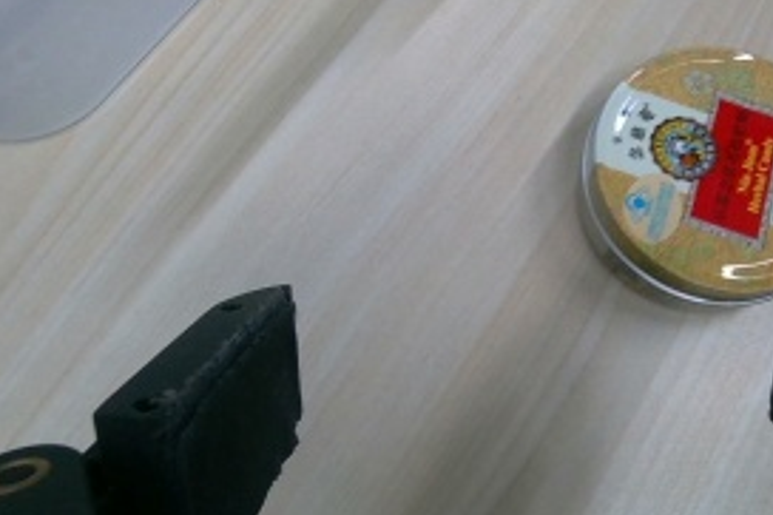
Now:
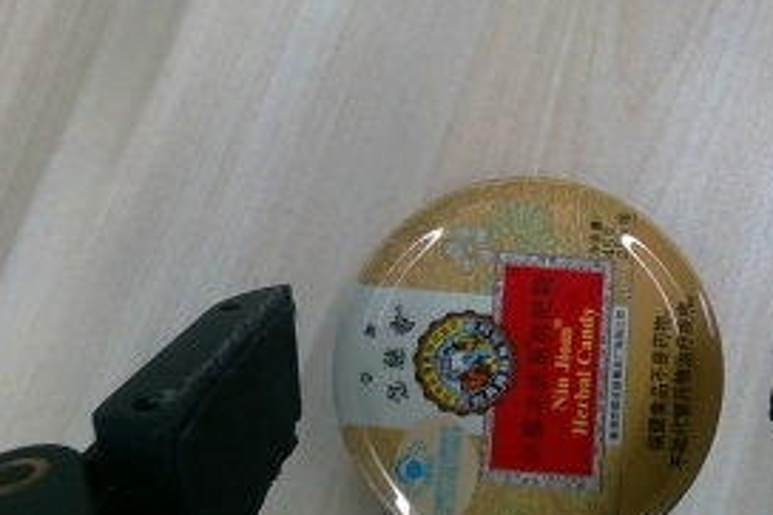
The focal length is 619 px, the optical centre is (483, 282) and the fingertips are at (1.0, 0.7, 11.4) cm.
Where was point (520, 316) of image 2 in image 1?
[724, 131]
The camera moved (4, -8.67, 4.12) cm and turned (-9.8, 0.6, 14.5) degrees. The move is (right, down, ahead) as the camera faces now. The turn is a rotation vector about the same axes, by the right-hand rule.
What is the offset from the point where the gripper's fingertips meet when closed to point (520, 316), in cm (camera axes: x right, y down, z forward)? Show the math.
Same point in image 1: (724, 131)
Lens distortion: small
Without the rotation = (724, 131) rotated by (9.8, -0.6, -14.5) degrees = (670, -45)
Disparity in y = -45 - 316 = -361 px
Pixels from centre = -45 - 282 = -327 px
Depth = (focal length · move down - pixels from centre · move ahead) / disparity = (619 · (-8.67) - (-327) · 4.12) / (-361) = (-5366.73 - (-1347.24)) / (-361) = -4019.49 / (-361) = 11.1 cm
Right of the camera = (x - centre x) · depth / focal length = (520 - 483) · 11.1 / 619 = 0.7 cm
Down from the camera = (y - centre y) · depth / focal length = (316 - 282) · 11.1 / 619 = 0.6 cm
Offset = (right, down, depth) - fingertips = (0.7, 0.6, 11.1) - (1.0, 0.7, 11.4) = (-0.3, -0.1, -0.3) cm
If I closed now, would that point be between the fingertips? yes
